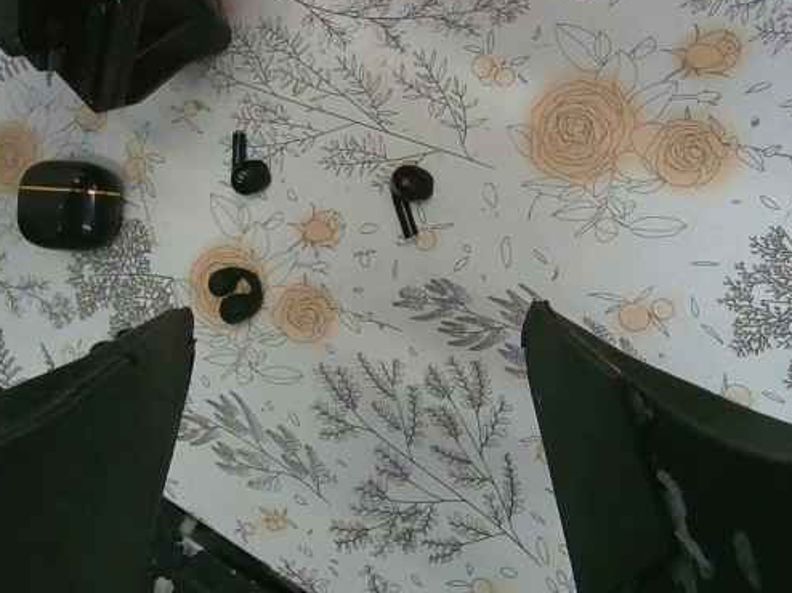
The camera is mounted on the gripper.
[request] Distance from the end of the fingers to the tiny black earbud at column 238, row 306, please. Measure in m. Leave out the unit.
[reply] 0.148
